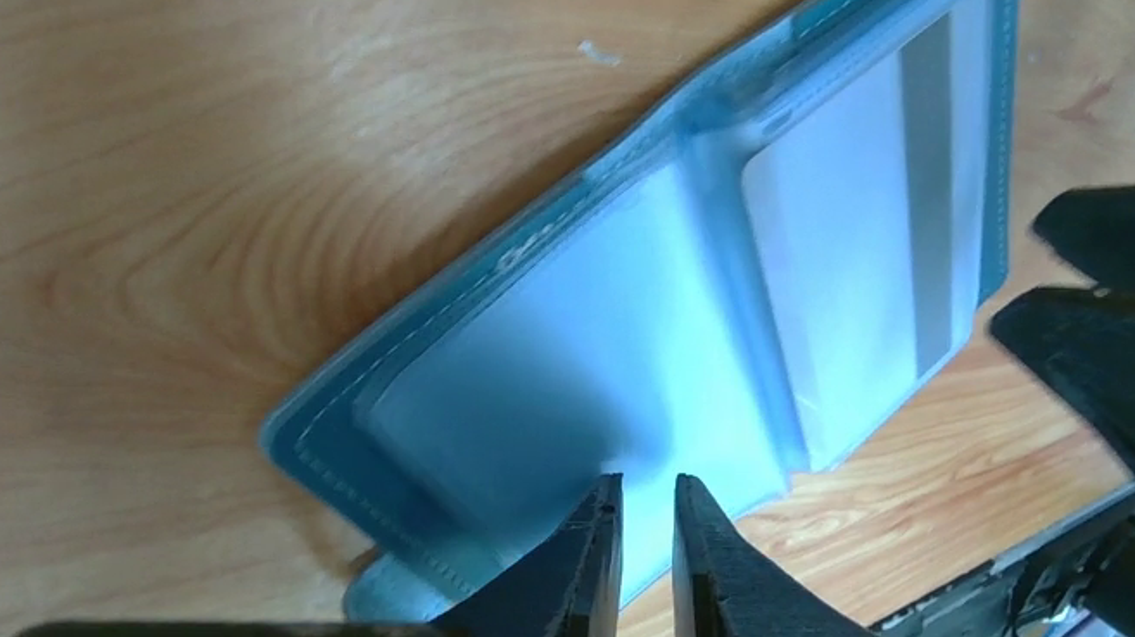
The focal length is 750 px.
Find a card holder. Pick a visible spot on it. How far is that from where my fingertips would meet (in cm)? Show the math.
Where the fingertips would meet: pixel (644, 487), depth ≈ 14.9 cm
Card holder: pixel (710, 309), depth ≈ 13.4 cm
Ahead = object depth − fingertip depth = 13.4 − 14.9 = -1.5 cm
Right of the fingertips ≈ 1.2 cm
Down from the fingertips ≈ -3.4 cm
Straight-line distance = √(ahead² + right² + down²) = √((-1.5)² + 1.2² + (-3.4)²) = 3.9 cm
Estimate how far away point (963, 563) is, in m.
0.337
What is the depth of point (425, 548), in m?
0.125
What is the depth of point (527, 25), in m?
0.098
